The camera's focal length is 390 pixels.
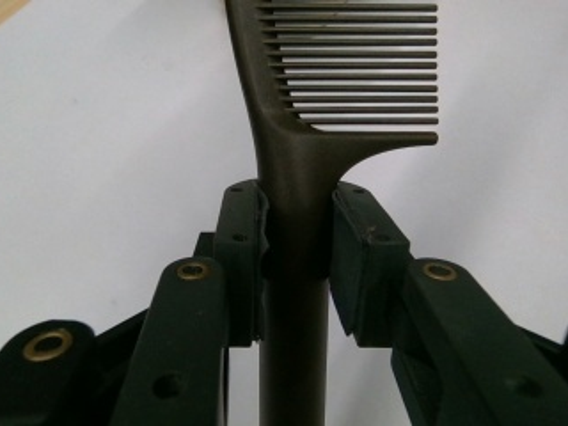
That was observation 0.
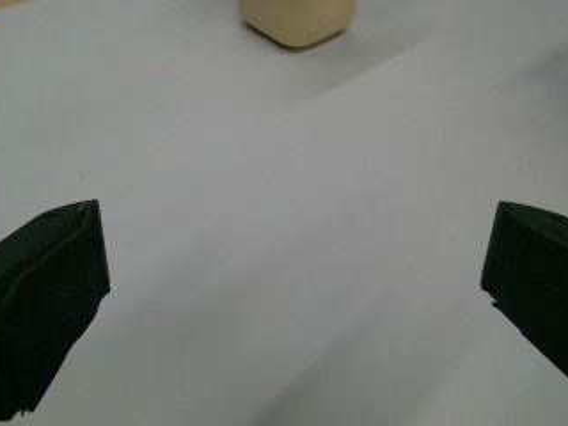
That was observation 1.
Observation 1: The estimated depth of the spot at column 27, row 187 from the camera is 21 centimeters.
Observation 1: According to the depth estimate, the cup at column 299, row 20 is 29 centimeters from the camera.
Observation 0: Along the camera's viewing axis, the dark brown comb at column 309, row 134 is 9 centimeters out.
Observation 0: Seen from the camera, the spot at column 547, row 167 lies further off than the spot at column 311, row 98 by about 11 centimeters.
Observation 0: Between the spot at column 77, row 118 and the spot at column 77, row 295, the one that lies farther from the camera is the spot at column 77, row 118.
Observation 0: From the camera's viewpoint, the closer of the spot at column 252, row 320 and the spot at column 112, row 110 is the spot at column 252, row 320.
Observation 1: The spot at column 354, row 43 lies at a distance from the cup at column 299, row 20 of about 6 centimeters.
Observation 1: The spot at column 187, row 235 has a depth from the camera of 20 centimeters.
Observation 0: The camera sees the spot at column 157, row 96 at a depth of 24 centimeters.
